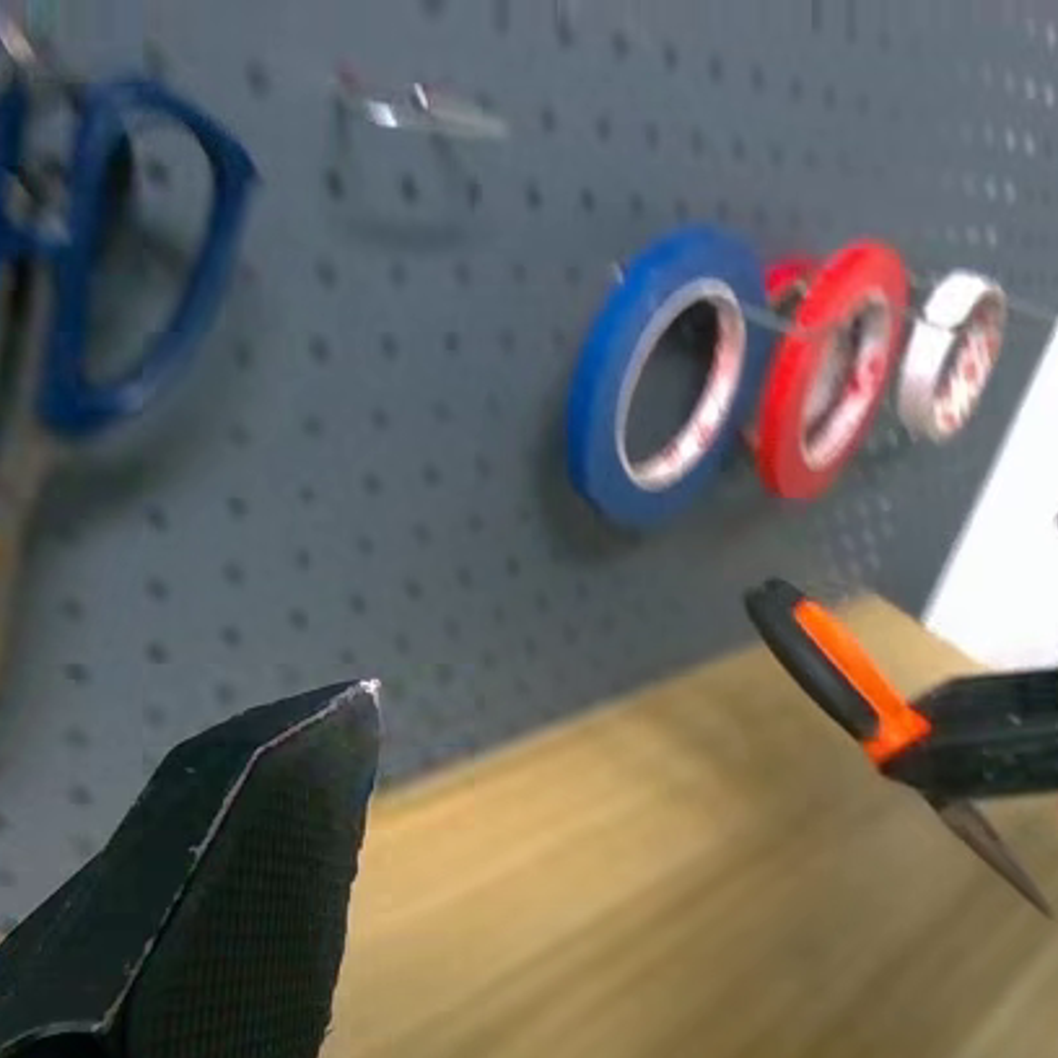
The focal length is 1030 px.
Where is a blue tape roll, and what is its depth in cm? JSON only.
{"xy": [696, 265], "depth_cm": 35.9}
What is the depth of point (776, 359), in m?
0.408
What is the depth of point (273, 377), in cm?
28.2
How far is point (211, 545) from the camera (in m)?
0.298
